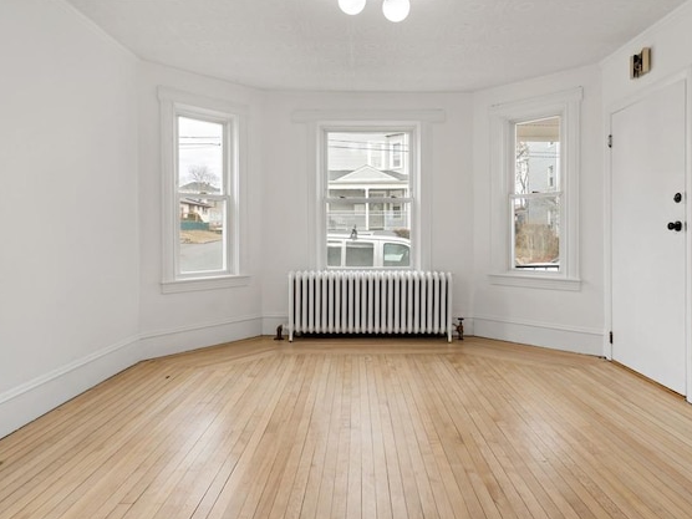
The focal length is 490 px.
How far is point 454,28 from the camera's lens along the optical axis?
3.56 meters

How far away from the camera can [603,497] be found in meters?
1.95

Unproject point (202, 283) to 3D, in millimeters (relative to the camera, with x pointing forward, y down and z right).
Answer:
(4759, 227, -1372)

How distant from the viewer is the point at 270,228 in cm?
524

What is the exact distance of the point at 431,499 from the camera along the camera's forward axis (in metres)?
1.97

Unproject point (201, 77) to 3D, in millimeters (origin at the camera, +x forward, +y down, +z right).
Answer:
(4717, -1721, -1370)

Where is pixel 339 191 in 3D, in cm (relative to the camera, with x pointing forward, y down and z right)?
(534, -74, -7)

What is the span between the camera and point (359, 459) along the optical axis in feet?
7.65

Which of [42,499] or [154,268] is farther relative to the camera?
[154,268]

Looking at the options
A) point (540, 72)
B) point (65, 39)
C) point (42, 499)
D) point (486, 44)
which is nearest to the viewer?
point (42, 499)

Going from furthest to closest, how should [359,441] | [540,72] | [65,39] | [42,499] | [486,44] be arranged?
1. [540,72]
2. [486,44]
3. [65,39]
4. [359,441]
5. [42,499]

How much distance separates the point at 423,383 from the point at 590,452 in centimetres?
135

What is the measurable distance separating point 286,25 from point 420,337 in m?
3.18

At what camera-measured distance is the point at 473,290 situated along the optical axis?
522cm

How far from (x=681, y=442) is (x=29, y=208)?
3.80 meters

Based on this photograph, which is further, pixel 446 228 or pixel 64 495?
pixel 446 228

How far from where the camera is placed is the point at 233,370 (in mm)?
3983

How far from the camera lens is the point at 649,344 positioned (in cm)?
359

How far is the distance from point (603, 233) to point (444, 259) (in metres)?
1.57

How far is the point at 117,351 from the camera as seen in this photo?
156 inches

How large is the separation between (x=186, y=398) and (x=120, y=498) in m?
1.28

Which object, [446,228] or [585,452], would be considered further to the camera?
[446,228]

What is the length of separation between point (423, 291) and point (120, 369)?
9.20 feet
